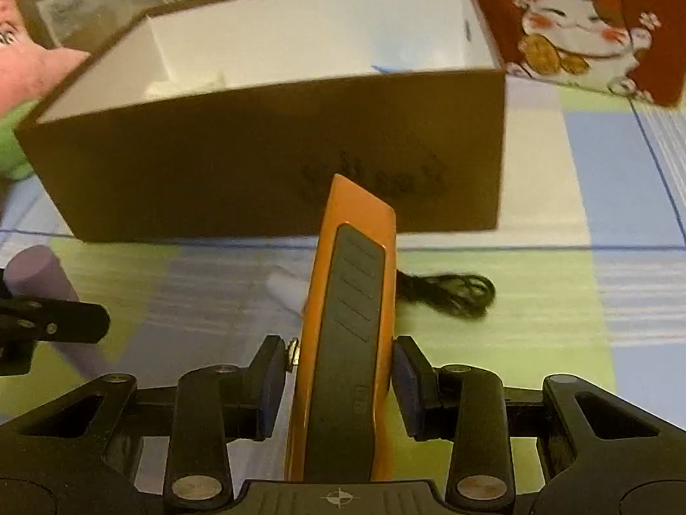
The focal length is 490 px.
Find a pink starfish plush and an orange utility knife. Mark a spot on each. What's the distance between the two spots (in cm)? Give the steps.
Pink starfish plush: pixel (9, 69), depth ≈ 41.7 cm
Orange utility knife: pixel (338, 439), depth ≈ 12.1 cm
Difference across the image ≈ 42.1 cm
Depth difference = 41.7 - 12.1 = 29.6 cm
Total distance = √(difference across the image² + depth difference²) = √(42.1² + 29.6²) = 51.5 cm
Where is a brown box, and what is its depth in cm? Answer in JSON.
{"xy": [218, 116], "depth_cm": 27.4}
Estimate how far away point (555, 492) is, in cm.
5.3
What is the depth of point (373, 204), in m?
0.168
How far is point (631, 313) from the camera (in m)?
0.249
